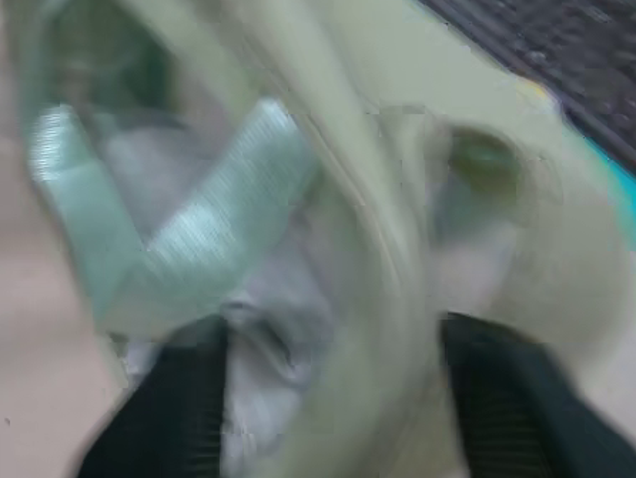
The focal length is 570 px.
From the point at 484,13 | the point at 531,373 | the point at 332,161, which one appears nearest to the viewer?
the point at 531,373

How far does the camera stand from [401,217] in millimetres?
96

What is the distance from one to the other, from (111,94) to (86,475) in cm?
17.6

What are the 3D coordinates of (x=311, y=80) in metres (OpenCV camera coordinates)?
(-0.001, -0.029, 0.106)

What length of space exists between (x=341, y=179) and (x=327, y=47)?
1.15 inches

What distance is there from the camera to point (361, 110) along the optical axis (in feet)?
0.343

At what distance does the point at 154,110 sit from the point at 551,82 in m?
0.314

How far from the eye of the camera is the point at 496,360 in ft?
0.267

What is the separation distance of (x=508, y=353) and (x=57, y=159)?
17.3 cm

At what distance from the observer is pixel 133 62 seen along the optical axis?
0.205 metres

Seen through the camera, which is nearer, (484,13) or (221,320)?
(221,320)

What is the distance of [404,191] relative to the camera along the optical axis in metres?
0.101

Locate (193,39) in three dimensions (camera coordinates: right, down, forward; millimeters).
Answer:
(-30, -48, 136)

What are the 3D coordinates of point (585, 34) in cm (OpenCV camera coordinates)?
(17.8, -13.6, 39.6)

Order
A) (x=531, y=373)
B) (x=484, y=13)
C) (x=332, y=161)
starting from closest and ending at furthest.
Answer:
1. (x=531, y=373)
2. (x=332, y=161)
3. (x=484, y=13)

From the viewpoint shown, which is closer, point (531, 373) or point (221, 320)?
point (531, 373)

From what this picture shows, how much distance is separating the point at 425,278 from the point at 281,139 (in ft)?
0.121

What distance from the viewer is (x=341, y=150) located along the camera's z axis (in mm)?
99

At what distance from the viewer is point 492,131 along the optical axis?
113 mm

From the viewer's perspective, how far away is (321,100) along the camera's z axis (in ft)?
0.339

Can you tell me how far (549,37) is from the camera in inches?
16.56

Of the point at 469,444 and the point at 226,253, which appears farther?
the point at 226,253

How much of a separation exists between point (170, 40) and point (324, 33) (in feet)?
0.165
